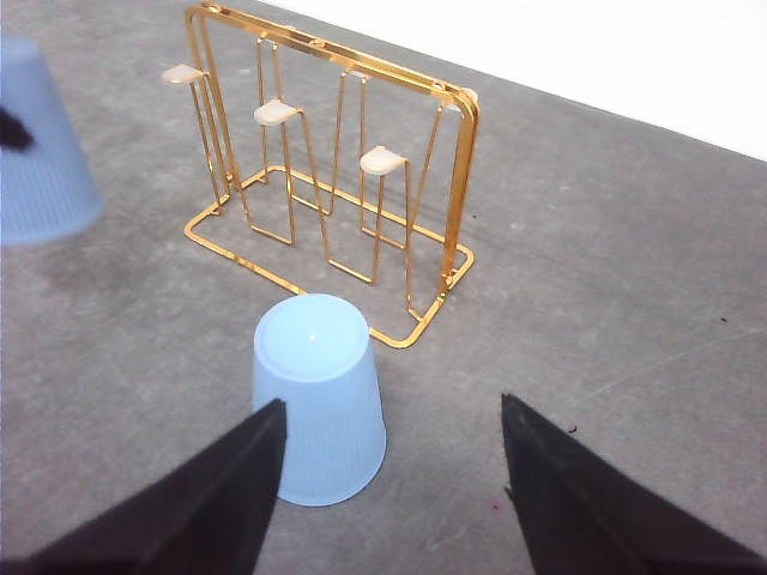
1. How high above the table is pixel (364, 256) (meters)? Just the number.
0.000
